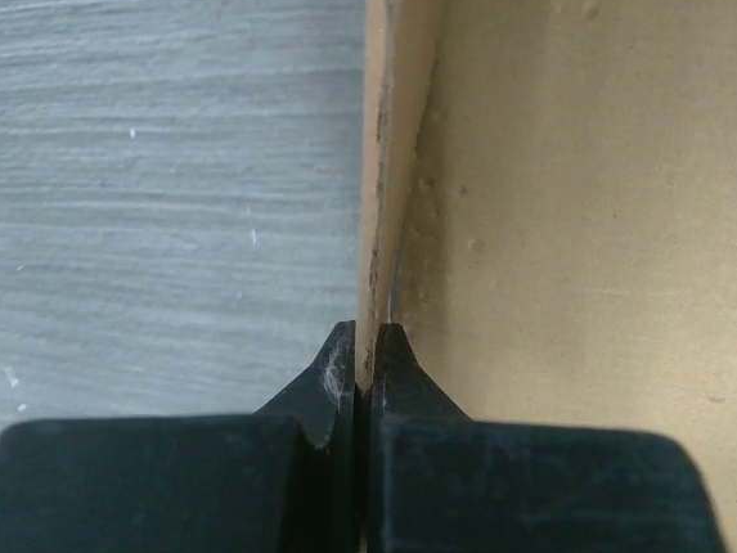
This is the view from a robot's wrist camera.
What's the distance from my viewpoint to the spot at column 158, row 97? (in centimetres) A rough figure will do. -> I'd estimate 16cm.
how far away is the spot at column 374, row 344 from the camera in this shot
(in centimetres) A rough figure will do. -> The spot at column 374, row 344 sits about 12cm away.
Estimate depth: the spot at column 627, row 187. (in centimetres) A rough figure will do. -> Its depth is about 13cm.
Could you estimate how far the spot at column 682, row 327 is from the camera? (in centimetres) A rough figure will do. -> Somewhere near 14cm.
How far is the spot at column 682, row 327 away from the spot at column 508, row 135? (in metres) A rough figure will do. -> They're about 0.07m apart.
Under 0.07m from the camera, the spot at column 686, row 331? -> No
